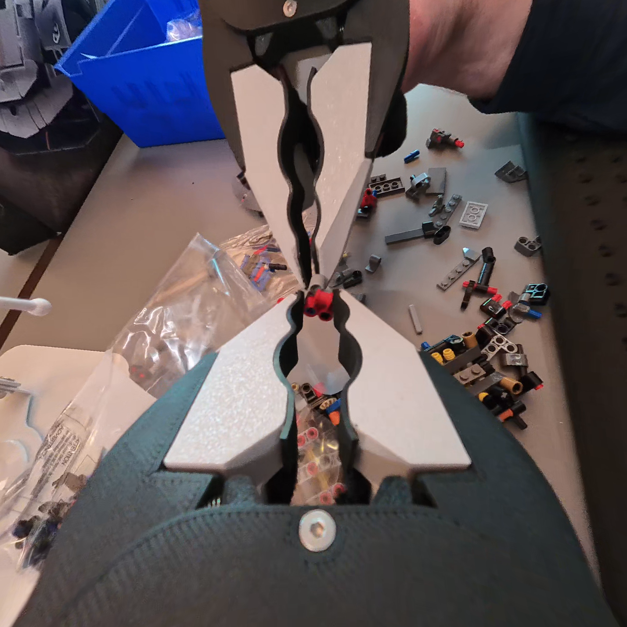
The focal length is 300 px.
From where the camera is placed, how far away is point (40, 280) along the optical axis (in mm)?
348

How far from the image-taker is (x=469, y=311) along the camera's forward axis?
8.57 inches

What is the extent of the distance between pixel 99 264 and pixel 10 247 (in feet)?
0.45

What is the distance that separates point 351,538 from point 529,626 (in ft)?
0.08

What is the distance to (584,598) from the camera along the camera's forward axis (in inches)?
1.67

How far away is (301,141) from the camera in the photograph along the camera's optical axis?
0.528 feet

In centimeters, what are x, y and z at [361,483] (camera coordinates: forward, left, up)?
(16.1, -2.7, -9.5)

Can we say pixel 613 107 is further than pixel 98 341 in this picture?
No

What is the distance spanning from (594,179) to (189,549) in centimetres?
31.3

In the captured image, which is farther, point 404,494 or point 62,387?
point 62,387

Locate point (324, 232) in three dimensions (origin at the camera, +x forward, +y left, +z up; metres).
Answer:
(0.141, -0.006, 0.038)

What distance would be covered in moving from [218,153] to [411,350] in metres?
0.38

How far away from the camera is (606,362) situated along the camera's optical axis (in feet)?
0.54

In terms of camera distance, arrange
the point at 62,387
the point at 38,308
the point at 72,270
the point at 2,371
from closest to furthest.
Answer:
the point at 38,308
the point at 62,387
the point at 2,371
the point at 72,270

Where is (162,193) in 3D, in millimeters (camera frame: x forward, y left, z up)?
(368, 181, 144)

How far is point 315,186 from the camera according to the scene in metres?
0.14

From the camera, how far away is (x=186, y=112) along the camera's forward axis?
1.177 ft

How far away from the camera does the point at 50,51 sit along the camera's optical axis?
363mm

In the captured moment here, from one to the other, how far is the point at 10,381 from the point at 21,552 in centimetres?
13.1

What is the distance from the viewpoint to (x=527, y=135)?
0.26 meters

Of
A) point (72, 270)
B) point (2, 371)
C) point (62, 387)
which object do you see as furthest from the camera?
point (72, 270)

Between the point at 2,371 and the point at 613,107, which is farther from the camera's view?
the point at 2,371

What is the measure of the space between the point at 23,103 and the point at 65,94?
0.190ft
